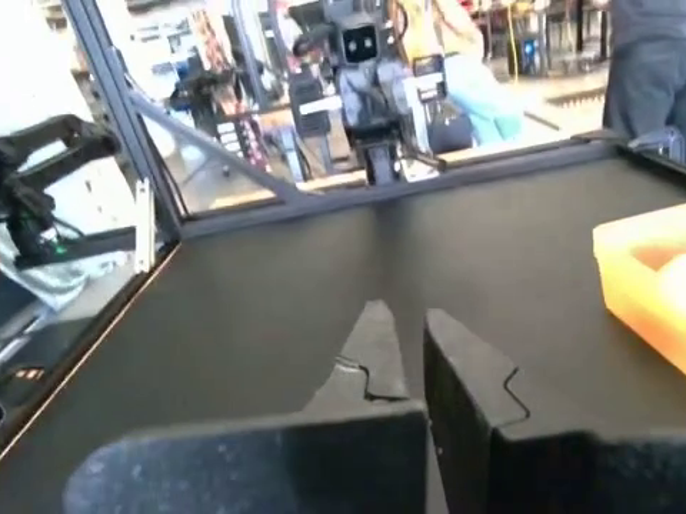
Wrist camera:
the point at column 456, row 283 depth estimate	47 centimeters
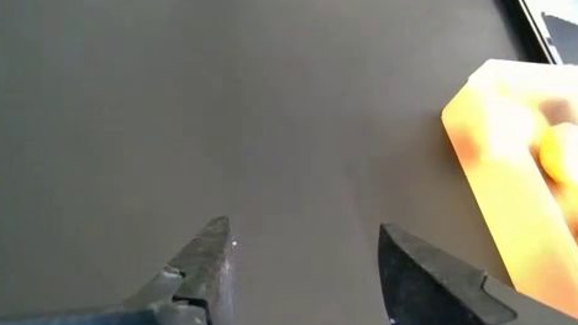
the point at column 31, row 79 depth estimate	26 centimeters
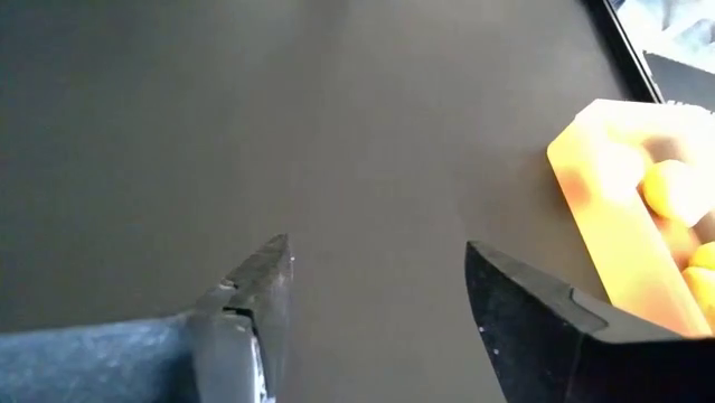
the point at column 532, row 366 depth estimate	7 centimeters
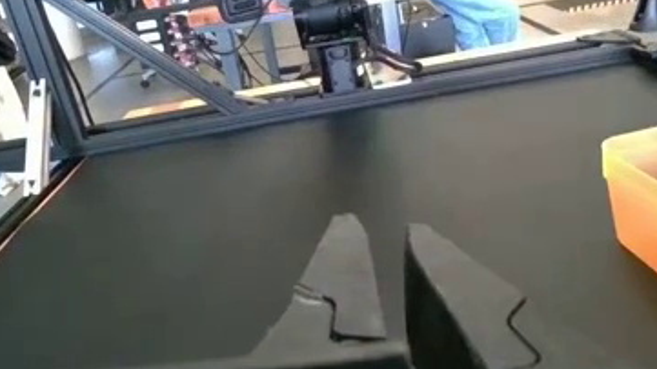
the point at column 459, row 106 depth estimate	71 centimeters
